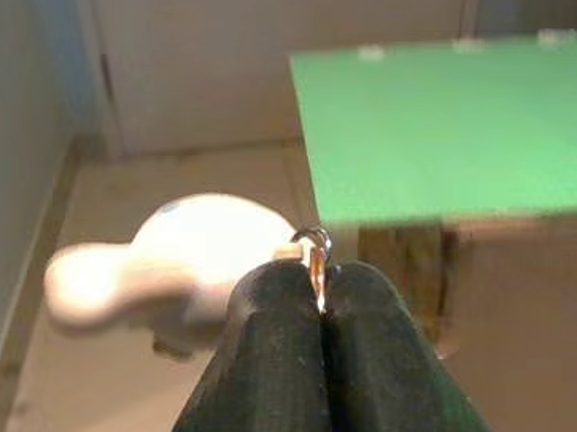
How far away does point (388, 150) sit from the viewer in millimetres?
651

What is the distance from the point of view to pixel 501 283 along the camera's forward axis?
53.5 centimetres

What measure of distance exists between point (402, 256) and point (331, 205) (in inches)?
2.99

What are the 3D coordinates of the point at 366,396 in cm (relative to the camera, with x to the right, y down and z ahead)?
(0.8, 1.8, 6.3)

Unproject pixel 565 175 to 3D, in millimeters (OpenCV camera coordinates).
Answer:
(252, -36, 598)

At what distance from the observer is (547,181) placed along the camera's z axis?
588mm

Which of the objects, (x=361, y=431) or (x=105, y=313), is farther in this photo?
(x=105, y=313)

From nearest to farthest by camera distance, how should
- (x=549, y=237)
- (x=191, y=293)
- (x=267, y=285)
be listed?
(x=267, y=285)
(x=191, y=293)
(x=549, y=237)

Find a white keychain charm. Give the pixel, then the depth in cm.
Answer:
(164,262), 10.5 cm

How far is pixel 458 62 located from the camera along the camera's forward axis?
86.7 cm

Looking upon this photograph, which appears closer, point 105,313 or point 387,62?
point 105,313

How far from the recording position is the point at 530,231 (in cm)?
51.5

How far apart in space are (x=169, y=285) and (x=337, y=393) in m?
0.047

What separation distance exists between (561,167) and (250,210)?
1.828 ft

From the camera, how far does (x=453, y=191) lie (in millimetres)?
584

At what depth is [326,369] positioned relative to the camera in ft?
0.232

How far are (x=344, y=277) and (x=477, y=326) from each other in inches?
20.00

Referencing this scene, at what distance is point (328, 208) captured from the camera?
0.566 m
